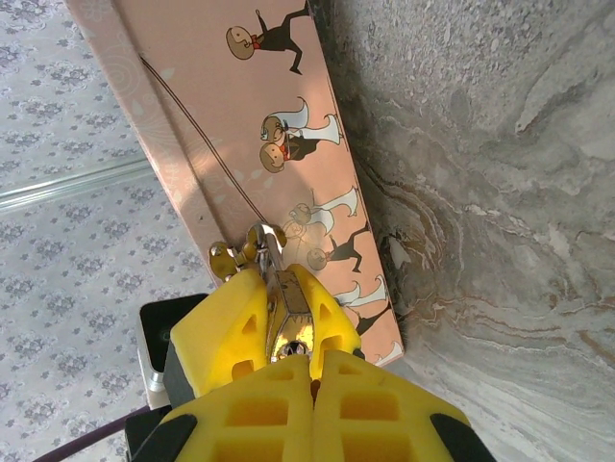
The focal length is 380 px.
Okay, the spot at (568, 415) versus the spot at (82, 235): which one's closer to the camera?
Going with the spot at (568, 415).
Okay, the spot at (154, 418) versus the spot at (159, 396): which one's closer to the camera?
Going with the spot at (154, 418).
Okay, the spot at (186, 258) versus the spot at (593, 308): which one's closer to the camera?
Going with the spot at (593, 308).
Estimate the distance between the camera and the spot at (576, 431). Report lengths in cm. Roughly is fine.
It's 12 centimeters away.
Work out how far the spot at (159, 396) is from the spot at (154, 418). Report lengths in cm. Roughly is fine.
~3 centimeters
